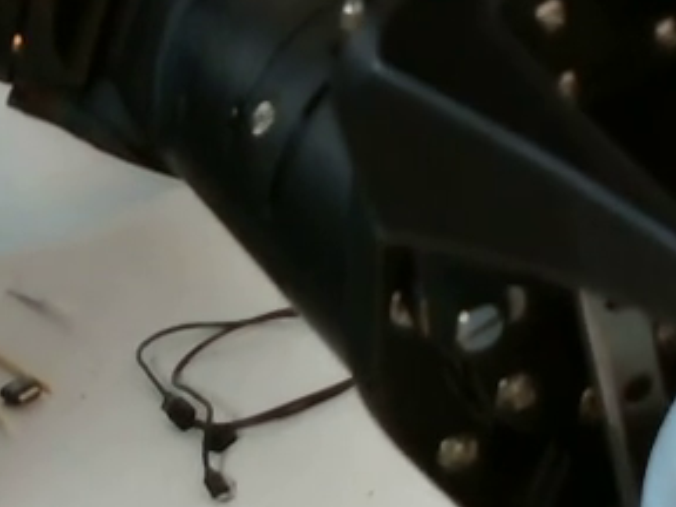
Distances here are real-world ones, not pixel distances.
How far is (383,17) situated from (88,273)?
87.7cm

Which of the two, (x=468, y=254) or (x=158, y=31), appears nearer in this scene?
(x=468, y=254)

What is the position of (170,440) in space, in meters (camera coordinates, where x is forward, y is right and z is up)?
(0.767, -0.091, -0.101)

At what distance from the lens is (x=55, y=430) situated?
31.85 inches

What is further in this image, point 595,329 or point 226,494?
point 226,494

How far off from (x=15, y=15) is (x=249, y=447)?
0.47 m

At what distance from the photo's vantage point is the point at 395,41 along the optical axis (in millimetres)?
152

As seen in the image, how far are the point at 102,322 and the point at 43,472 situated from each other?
179 millimetres

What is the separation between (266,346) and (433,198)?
27.12 inches

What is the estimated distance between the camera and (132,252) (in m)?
1.03

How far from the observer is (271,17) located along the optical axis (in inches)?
9.33

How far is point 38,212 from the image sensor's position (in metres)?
1.28

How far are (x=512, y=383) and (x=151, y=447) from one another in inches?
23.04

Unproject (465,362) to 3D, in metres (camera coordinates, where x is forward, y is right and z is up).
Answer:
(0.198, 0.018, -0.015)

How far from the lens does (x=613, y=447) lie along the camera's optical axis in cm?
19.5

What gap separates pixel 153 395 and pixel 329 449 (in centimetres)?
14.4

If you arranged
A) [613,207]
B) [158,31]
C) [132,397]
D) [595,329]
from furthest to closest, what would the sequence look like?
[132,397] > [158,31] > [595,329] > [613,207]

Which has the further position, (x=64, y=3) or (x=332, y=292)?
(x=64, y=3)

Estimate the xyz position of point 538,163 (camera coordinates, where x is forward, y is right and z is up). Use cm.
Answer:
(13.9, 1.9, 0.8)

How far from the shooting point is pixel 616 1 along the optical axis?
155 millimetres

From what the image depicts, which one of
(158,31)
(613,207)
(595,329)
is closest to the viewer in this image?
(613,207)

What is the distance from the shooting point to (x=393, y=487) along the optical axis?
67.2 centimetres

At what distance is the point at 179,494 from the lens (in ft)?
2.34
